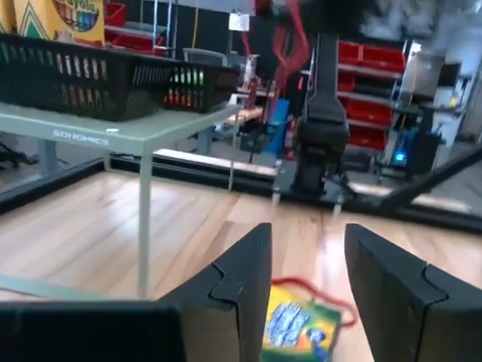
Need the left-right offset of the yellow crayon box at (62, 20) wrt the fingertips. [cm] left 18.9cm
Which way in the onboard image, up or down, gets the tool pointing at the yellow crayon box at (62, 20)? up
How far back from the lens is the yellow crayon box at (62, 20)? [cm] 26.3cm
